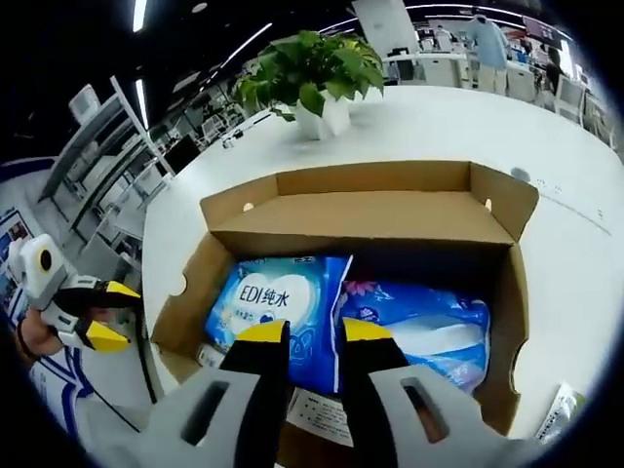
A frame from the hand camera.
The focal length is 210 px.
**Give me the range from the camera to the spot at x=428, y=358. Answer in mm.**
It's roughly 90 mm from the lens.

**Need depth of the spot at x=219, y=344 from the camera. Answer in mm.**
It's about 180 mm away.

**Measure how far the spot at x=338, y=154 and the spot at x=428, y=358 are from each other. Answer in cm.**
Around 40.5 cm, point to point.

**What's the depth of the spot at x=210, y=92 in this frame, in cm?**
Maybe 419.0 cm.

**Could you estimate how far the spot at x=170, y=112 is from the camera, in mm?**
3927 mm or so.

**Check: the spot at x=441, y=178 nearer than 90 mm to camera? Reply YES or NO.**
NO

